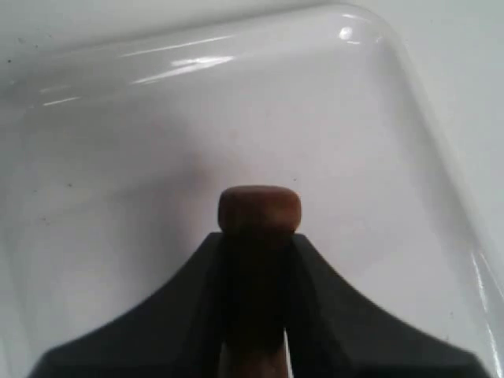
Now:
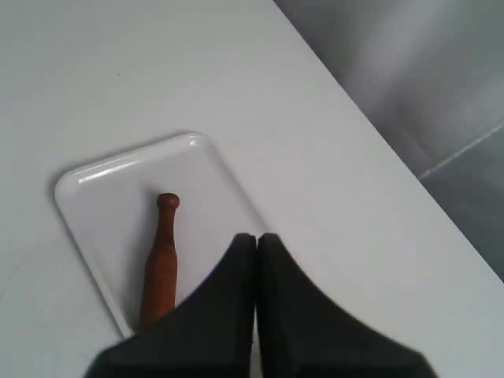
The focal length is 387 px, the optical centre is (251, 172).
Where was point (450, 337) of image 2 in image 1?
out of view
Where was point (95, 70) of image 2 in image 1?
out of view
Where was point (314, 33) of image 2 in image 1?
out of view
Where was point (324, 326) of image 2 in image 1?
on the gripper
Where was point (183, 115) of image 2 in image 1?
out of view
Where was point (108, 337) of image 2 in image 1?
out of view
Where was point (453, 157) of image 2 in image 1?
out of view
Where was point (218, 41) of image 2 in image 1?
out of view
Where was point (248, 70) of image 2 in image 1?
out of view
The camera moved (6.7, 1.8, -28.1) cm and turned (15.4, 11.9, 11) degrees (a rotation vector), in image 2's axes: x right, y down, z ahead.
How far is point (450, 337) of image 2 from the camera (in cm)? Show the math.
In image 1: out of view, so can't triangulate
Depth by eye ~ 46.8 cm
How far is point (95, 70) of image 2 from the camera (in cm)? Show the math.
In image 1: out of view, so can't triangulate
Depth by eye ~ 50.5 cm
